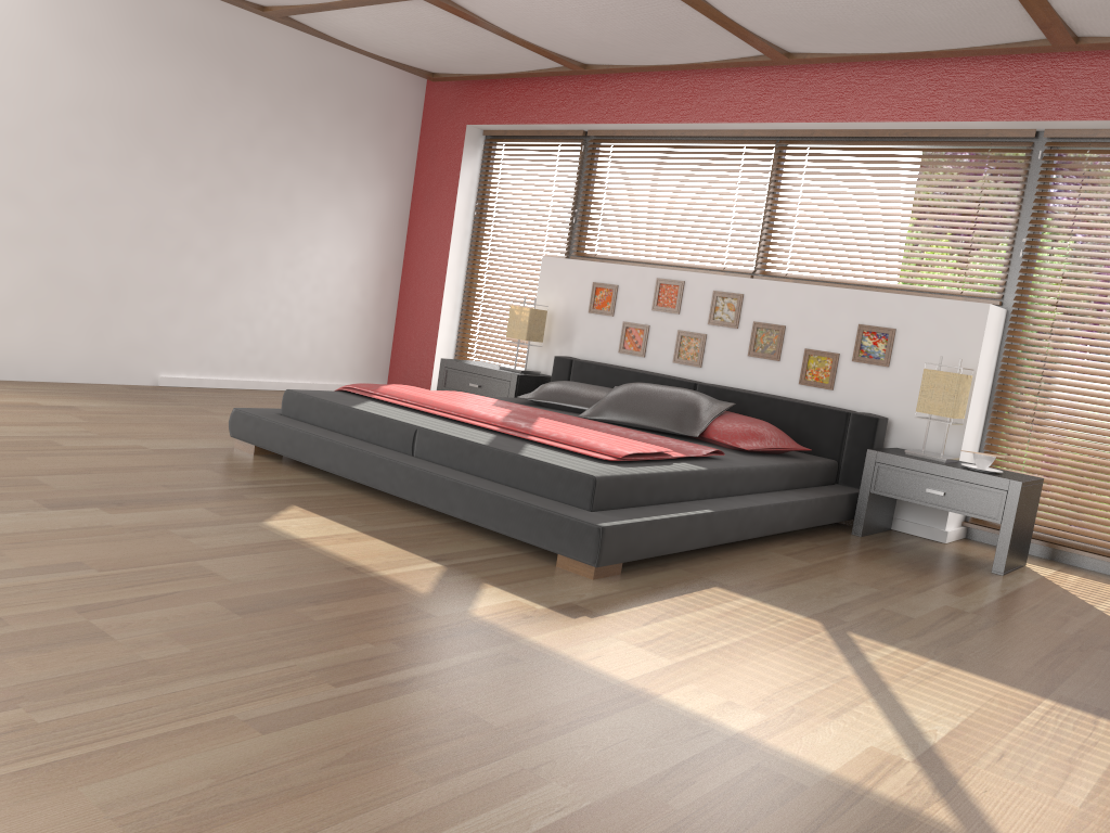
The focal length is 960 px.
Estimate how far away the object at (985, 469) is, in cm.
441.3
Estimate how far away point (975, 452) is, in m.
4.391
